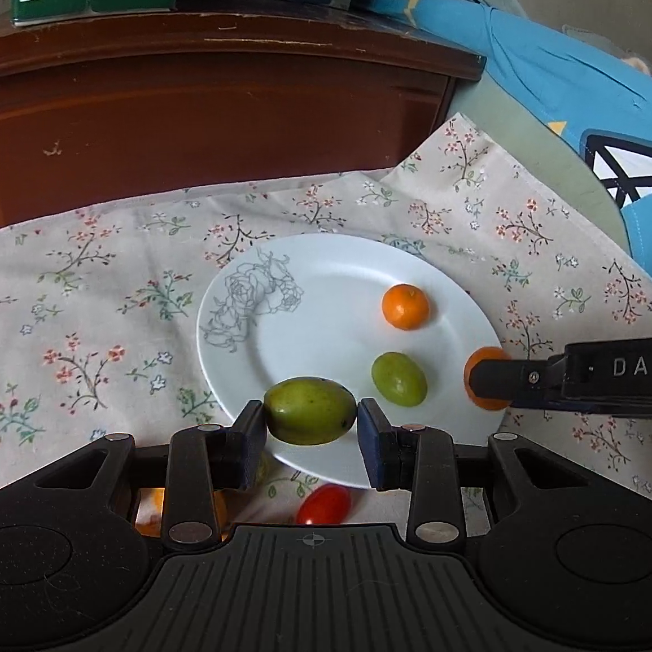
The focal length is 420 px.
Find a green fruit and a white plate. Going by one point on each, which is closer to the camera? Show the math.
Green fruit: at (309, 411), depth ≈ 14.2 cm
White plate: at (293, 306), depth ≈ 28.7 cm
Comparison: 14.2 < 28.7
Closer: green fruit
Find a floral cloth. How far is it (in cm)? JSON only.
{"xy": [8, 347], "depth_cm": 21.8}
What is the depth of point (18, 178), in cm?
25.5
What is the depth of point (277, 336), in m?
0.266
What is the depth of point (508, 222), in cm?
37.0
